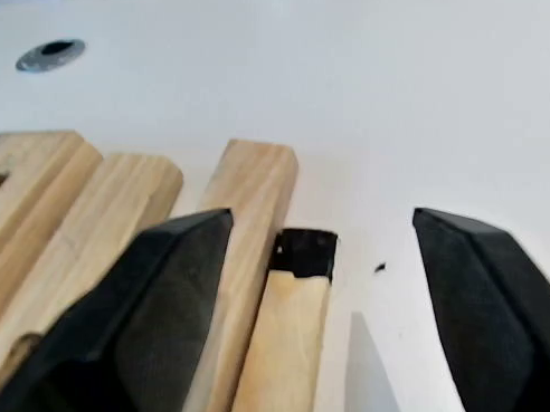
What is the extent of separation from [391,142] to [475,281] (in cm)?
13.7

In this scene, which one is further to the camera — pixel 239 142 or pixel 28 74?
pixel 28 74

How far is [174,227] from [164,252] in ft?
0.040

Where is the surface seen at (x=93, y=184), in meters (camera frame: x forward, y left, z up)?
(0.179, 0.089, 0.010)

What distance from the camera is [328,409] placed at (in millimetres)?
112

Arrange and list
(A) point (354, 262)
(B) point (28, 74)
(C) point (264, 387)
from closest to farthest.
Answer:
1. (C) point (264, 387)
2. (A) point (354, 262)
3. (B) point (28, 74)

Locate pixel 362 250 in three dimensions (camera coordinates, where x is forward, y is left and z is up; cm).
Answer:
(14.7, -3.9, -2.0)

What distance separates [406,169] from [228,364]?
4.92 inches

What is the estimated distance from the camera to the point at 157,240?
0.244 ft

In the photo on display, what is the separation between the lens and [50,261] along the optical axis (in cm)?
15.2

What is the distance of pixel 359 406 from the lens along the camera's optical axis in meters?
0.110

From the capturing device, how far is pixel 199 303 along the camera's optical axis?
0.085m

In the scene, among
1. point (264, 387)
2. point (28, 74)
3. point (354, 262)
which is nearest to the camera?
point (264, 387)

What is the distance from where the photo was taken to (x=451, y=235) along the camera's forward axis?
0.073 meters

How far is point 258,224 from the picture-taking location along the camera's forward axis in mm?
135

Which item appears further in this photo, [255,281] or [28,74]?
[28,74]

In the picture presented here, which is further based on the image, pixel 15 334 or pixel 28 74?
pixel 28 74

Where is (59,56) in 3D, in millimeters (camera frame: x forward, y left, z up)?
(319, 187, 131)

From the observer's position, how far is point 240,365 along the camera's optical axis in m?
0.111

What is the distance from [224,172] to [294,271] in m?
0.057

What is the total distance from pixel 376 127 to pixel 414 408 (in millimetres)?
145

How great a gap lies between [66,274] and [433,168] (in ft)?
0.567

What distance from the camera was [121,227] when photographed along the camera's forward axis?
0.516 ft
